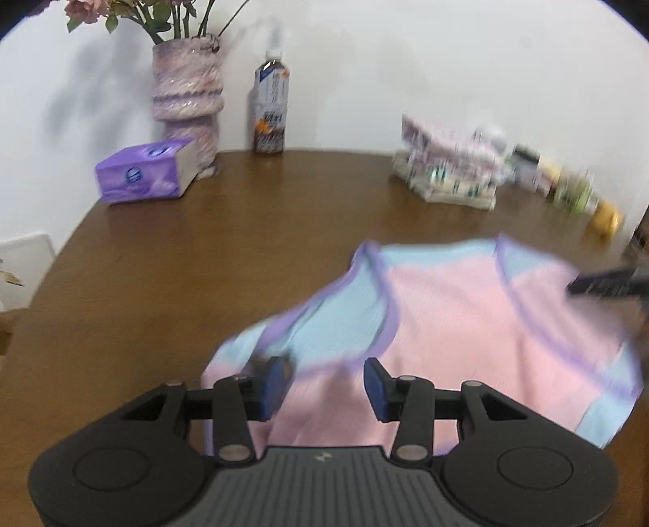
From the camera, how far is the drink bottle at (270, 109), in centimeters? roughly 46.0 cm
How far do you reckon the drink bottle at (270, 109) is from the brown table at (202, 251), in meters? roughly 0.332 m
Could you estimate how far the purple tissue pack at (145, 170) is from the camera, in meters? roughly 0.326 m
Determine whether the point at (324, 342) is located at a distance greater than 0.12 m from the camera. yes
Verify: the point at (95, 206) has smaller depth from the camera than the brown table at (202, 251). no
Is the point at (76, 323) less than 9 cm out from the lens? no
